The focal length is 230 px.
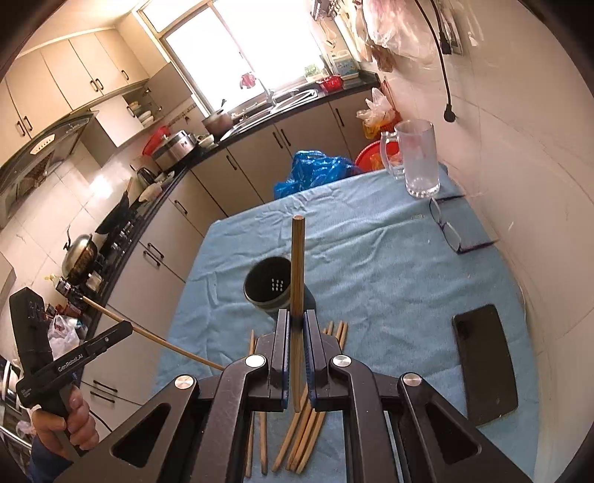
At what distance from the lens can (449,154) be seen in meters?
0.568

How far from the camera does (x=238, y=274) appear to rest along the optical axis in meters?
0.503

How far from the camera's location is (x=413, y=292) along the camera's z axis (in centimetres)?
30.8

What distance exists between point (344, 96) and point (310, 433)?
146.4cm

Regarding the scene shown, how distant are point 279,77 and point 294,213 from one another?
5.333 feet

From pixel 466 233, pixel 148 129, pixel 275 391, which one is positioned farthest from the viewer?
pixel 148 129

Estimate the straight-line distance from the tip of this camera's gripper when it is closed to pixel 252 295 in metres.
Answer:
0.200

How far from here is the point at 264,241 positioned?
0.538 meters

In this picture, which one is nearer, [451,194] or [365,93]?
[451,194]

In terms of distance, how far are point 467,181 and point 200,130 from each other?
2.035 meters

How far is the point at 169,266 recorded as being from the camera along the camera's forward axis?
1.183 meters

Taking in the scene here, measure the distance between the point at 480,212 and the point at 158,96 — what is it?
2338 millimetres

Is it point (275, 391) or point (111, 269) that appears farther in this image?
point (111, 269)

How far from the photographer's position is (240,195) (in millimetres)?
1678

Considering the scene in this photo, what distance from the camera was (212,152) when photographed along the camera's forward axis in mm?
1395

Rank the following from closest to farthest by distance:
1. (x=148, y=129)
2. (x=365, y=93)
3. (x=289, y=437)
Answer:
(x=289, y=437) → (x=365, y=93) → (x=148, y=129)

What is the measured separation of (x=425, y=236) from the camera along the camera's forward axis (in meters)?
0.357

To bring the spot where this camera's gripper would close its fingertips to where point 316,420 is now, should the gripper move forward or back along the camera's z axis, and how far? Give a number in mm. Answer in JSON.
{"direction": "forward", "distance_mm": 118}

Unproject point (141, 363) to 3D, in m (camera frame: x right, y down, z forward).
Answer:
(-0.734, 0.519, 0.838)

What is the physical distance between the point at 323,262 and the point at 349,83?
1380mm

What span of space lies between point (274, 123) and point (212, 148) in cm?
47.9

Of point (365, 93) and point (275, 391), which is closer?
point (275, 391)

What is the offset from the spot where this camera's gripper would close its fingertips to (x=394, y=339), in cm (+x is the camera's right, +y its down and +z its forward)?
(14.0, 7.8, 15.0)

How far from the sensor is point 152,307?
100.2 cm

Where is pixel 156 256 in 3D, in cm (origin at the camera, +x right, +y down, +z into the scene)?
(-75.5, -0.3, 110.6)

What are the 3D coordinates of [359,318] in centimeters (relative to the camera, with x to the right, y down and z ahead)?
(10.0, 9.2, 32.3)

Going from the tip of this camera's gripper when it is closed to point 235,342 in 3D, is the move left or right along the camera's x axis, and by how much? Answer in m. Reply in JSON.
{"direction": "left", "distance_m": 0.106}
